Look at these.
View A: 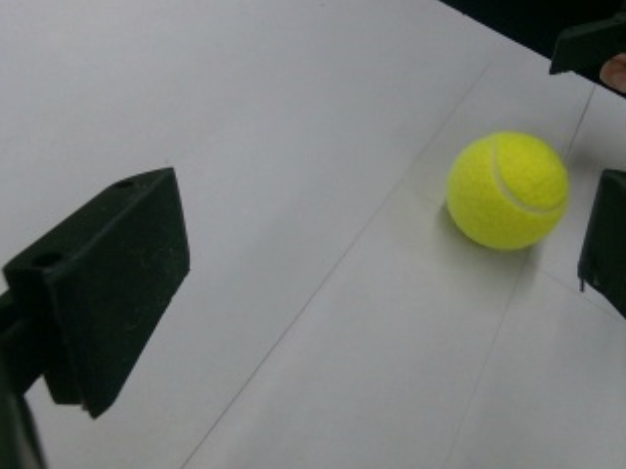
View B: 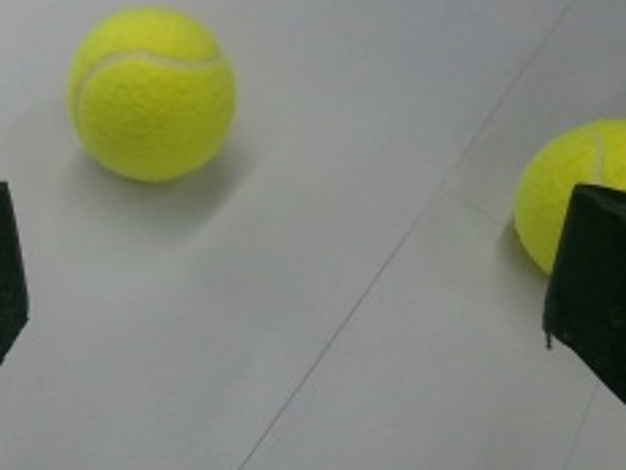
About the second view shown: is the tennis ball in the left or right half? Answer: left
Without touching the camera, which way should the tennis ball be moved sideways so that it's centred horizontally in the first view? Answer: left
